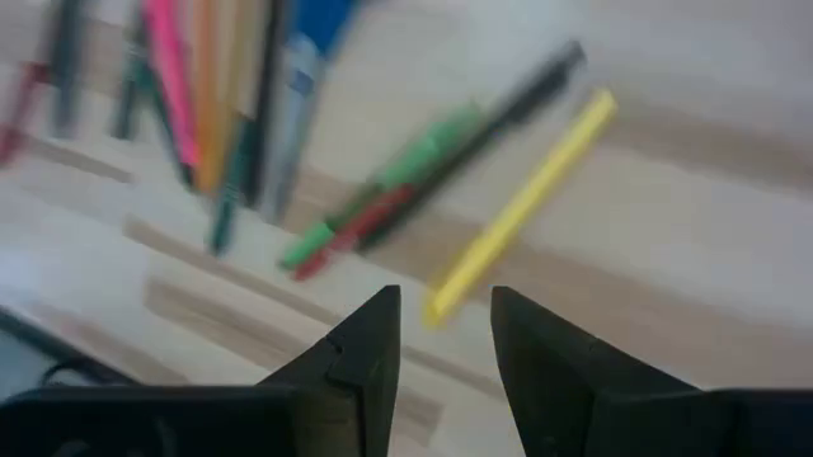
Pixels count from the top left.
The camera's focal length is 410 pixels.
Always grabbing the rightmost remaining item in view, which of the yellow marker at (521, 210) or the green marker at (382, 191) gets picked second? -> the green marker
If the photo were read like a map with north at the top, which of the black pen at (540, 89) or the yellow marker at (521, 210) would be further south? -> the yellow marker
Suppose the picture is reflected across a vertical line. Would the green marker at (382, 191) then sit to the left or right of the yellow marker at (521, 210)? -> right
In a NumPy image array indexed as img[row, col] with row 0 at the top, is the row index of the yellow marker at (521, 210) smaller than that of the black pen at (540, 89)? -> no
